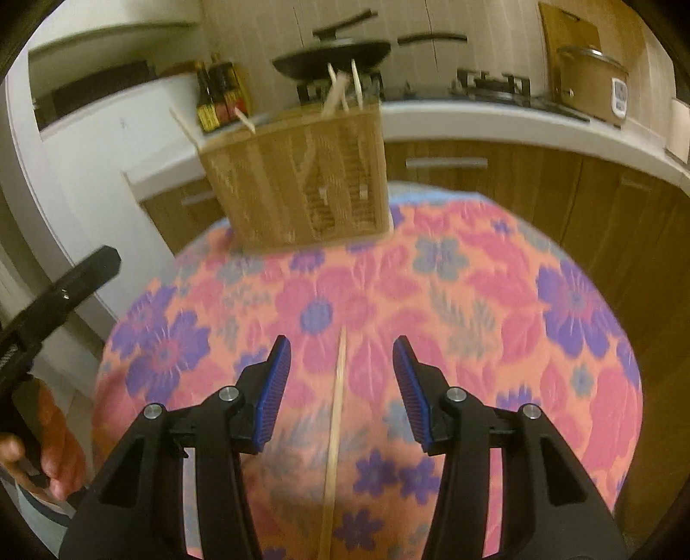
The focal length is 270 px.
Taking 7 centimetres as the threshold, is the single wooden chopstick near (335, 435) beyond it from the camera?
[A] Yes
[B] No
[A] Yes

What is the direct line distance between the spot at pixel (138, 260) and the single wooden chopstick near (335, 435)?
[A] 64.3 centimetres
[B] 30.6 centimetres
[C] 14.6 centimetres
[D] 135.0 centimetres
[A] 64.3 centimetres

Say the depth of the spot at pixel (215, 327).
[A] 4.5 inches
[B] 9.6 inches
[B] 9.6 inches

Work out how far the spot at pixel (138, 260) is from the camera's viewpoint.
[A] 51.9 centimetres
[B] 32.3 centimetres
[A] 51.9 centimetres

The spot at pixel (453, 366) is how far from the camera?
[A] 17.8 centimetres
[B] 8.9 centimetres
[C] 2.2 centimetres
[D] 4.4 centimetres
[A] 17.8 centimetres

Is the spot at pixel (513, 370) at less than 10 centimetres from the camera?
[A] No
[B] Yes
[A] No

